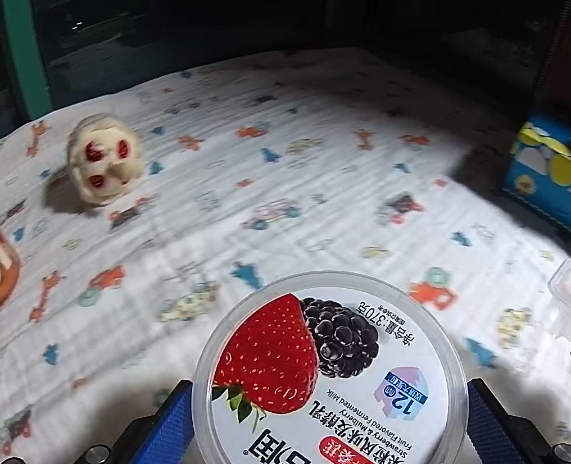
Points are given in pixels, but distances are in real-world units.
Going straight from the spot at x=498, y=445 to the spot at x=470, y=76 covers 68 cm.
The spot at x=458, y=96 has a depth from the camera of 54 cm.
From the spot at x=458, y=96 to the spot at x=503, y=177 it is 26 cm.
Measured from the camera, the spot at x=557, y=404 is 17 cm away.
The image puts the spot at x=470, y=76 at a depth of 55 cm.
Of the spot at x=445, y=237 and the spot at x=503, y=177, the more remote from the camera is the spot at x=503, y=177.
The distance from the camera to the spot at x=263, y=193 is 33 cm.
The spot at x=498, y=445 appears at a camera distance of 7 cm.
